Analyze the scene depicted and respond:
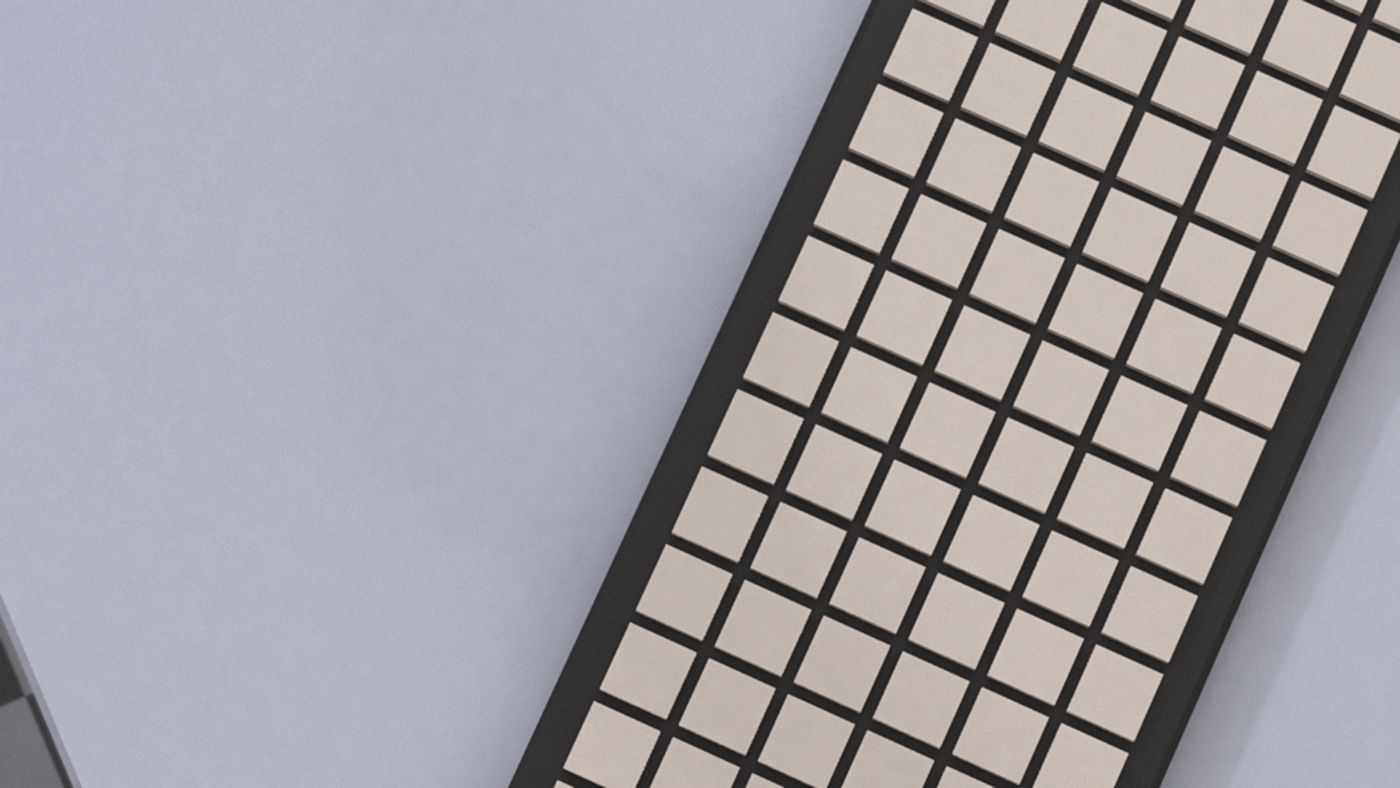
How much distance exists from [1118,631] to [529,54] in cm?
18.7

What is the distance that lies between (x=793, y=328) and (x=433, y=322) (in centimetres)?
8.3

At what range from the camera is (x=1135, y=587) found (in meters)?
1.01

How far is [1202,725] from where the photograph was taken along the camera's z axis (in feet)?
3.37

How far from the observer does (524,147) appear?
1.05 m

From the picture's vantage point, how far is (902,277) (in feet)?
3.37

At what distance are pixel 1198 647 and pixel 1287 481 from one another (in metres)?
0.04

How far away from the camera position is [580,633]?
1.02 metres

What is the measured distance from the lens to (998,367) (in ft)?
3.35

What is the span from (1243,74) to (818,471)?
132 millimetres

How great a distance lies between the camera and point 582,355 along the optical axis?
1.04 meters

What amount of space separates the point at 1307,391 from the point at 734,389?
5.01 inches

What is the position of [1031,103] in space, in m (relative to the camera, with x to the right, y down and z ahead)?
(0.074, -0.065, 1.032)

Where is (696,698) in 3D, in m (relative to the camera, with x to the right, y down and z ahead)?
(-0.001, 0.067, 1.010)

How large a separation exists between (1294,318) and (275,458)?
0.753 feet

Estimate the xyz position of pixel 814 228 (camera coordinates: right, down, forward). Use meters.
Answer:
(0.026, -0.037, 1.030)

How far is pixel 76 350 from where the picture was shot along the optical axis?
1039 millimetres

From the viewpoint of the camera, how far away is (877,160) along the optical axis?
103.0cm
